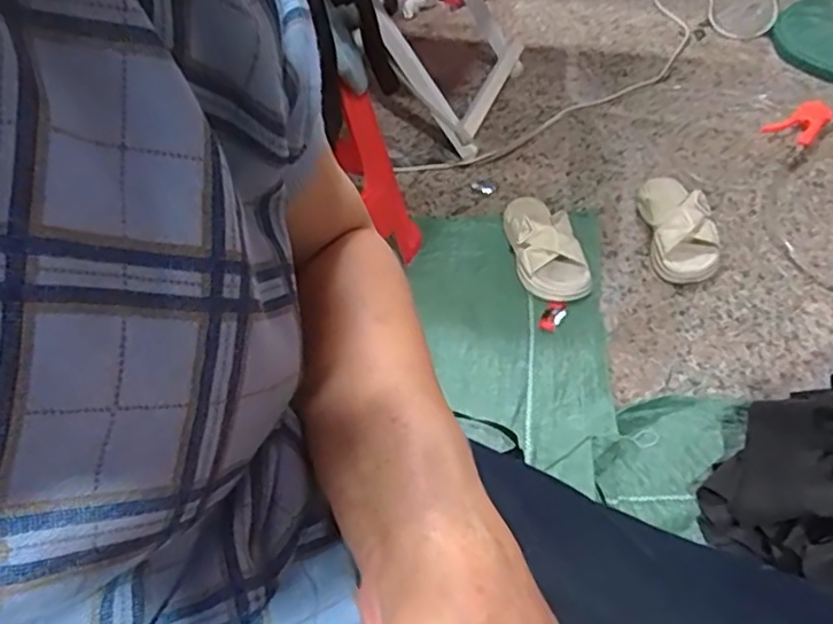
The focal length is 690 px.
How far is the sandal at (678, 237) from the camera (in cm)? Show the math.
Endpoints: (664, 177), (691, 284)
Real span ≈ 18.0 cm
Apparent span = sqrt((691 - 664)^2 + (284 - 177)^2) = 110 px
Depth = focal length * real span / apparent span = 690 * 18.0 / 110 = 112.9 cm
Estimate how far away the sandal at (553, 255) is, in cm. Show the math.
Endpoints: (531, 196), (564, 302)
Real span ≈ 18.0 cm
Apparent span = sqrt((564 - 531)^2 + (302 - 196)^2) = 111 px
Depth = focal length * real span / apparent span = 690 * 18.0 / 111 = 111.9 cm
